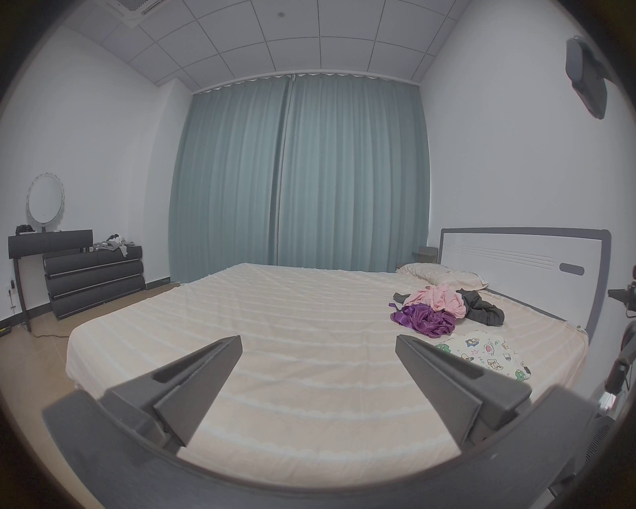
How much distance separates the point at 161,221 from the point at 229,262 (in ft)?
3.708

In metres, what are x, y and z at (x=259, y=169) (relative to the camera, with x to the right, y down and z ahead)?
(-0.651, -0.965, 1.762)

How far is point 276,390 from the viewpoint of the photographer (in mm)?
283

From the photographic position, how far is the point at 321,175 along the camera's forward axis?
174.5 cm

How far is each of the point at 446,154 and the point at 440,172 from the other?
0.211 metres

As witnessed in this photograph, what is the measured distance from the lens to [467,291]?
60.9 centimetres

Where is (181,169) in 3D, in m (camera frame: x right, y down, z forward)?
(-1.845, -1.155, 1.798)

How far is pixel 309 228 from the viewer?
1.807 m

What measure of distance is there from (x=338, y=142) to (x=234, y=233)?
155.4 centimetres

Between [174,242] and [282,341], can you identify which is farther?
[174,242]

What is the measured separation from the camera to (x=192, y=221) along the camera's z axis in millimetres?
1850

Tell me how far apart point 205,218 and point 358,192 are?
1802 millimetres

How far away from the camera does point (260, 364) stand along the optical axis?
35.7cm

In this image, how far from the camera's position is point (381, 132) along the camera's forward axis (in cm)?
166.1

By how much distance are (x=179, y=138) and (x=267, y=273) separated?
2422 millimetres

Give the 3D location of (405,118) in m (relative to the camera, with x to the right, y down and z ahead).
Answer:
(1.094, -1.682, 1.624)

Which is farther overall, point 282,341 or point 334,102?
point 334,102

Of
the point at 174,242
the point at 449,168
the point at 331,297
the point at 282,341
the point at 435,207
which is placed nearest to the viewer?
the point at 282,341

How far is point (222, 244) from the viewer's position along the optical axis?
1859 millimetres

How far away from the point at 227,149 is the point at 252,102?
724 mm

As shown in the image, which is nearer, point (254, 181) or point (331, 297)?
point (331, 297)

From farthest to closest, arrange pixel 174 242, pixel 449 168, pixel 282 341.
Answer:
pixel 174 242
pixel 449 168
pixel 282 341

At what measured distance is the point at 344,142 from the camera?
1.694m
